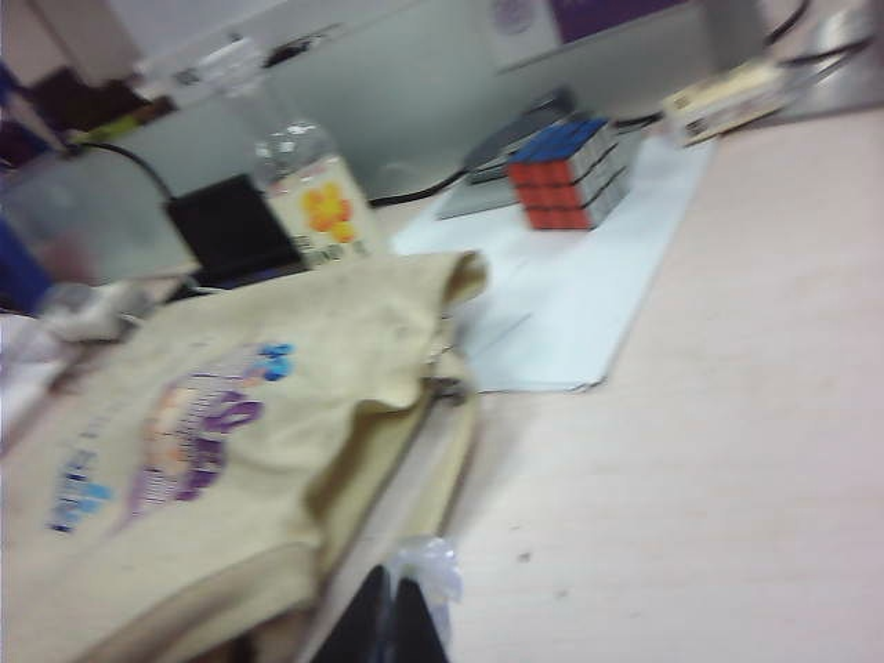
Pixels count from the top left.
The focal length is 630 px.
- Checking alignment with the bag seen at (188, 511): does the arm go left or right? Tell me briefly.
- The bag lies to the gripper's left.
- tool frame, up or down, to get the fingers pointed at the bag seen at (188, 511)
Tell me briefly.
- The gripper should go down.
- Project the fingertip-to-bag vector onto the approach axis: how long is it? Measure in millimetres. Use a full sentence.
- Along where the gripper points, the separation between its tips and the bag is 186 millimetres.
